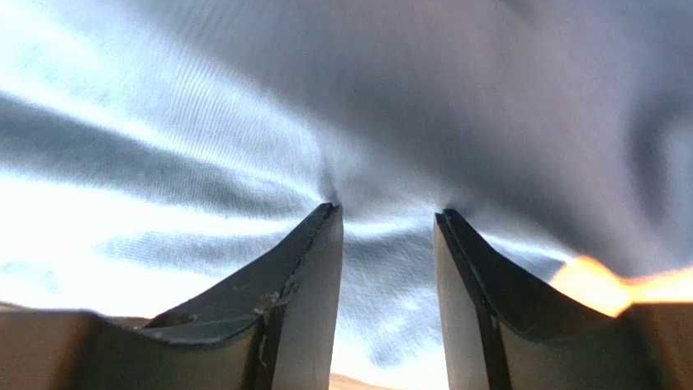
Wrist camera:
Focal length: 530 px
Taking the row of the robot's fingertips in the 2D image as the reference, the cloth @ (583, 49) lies above it.
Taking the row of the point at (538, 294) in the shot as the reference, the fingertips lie above it.
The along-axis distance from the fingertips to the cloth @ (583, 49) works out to 1.0 cm.
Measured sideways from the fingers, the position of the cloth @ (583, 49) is 4.3 cm right.
